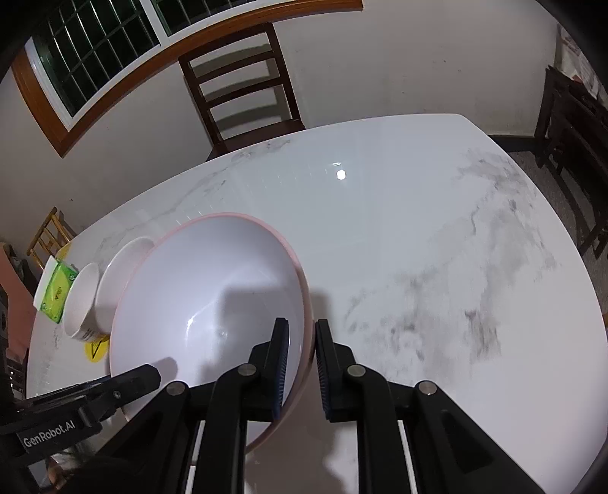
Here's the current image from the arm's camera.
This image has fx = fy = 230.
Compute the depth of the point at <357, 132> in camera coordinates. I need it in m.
0.332 metres, roughly.
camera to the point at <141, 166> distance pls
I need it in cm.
Estimated at 86.4 centimetres.
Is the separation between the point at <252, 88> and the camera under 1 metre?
Yes
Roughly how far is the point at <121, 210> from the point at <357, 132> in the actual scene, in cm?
Looks like 52.9 centimetres.
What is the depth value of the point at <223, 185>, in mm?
335 millimetres from the camera.
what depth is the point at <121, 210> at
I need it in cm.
That's 42.2 centimetres.
